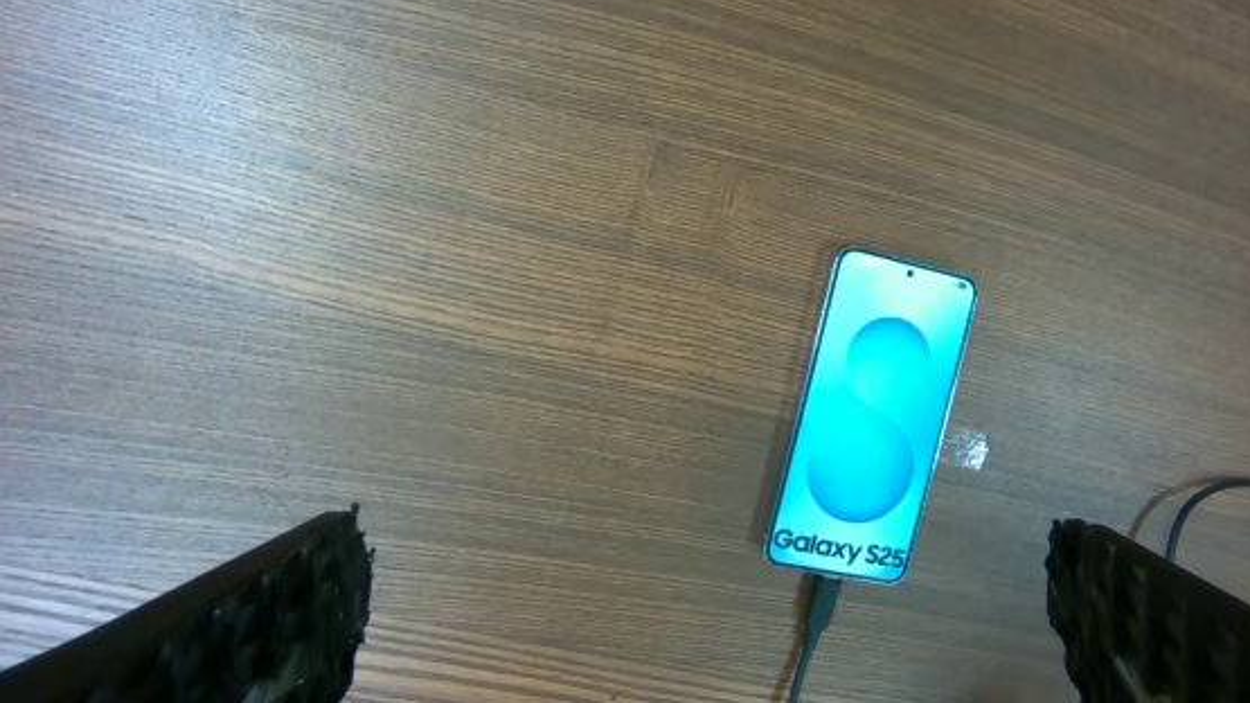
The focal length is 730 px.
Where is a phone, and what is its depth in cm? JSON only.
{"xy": [897, 309], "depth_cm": 32.8}
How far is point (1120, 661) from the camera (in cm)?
8.4
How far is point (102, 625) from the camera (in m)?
0.28
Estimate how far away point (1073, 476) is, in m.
0.36
